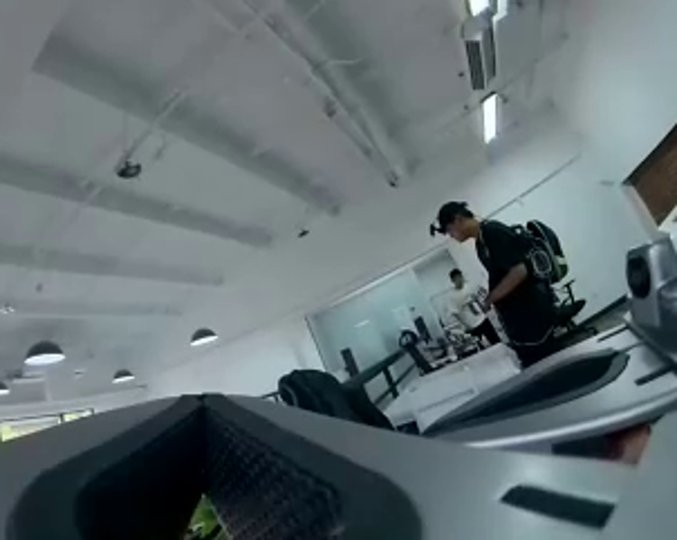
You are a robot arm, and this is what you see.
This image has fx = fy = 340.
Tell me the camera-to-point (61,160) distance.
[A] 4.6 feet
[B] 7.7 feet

[B] 7.7 feet

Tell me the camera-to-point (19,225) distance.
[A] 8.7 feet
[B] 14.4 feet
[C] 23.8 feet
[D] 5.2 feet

[A] 8.7 feet

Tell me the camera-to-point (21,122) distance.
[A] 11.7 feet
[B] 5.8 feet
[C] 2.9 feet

[B] 5.8 feet

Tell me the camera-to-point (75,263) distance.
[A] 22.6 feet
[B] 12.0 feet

[B] 12.0 feet

